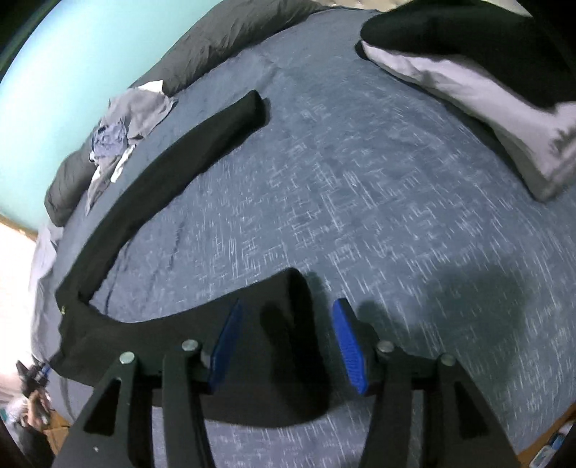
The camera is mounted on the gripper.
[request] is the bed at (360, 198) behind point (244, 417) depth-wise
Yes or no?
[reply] Yes.
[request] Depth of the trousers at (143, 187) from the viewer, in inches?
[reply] 14.3 in.
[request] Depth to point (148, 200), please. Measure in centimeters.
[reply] 34.3 cm.
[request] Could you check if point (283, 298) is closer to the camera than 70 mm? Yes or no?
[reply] No.
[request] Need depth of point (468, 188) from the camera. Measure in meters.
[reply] 0.130 m.
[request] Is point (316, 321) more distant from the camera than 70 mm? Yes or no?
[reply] Yes.
